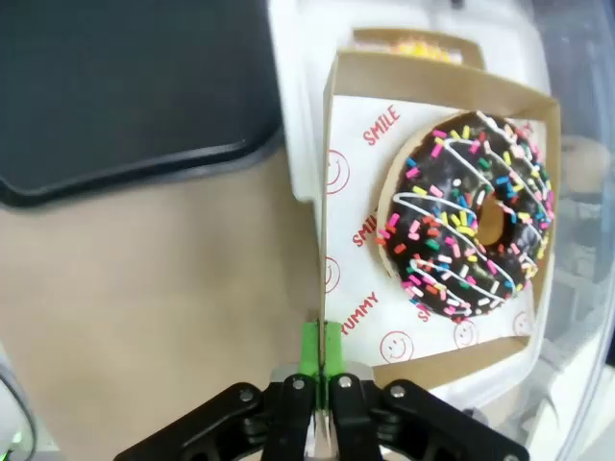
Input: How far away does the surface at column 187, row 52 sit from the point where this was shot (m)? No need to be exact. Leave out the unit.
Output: 0.22
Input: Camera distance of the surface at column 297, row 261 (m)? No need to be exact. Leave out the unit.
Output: 0.26
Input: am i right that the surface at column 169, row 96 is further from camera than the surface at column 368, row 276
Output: Yes
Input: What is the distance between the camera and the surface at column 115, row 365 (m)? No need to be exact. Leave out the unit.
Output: 0.25
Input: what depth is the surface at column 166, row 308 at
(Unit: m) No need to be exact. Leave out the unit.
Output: 0.25
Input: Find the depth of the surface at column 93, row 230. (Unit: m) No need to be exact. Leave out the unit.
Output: 0.23
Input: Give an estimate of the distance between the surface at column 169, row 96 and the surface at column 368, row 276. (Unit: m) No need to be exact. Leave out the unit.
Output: 0.18
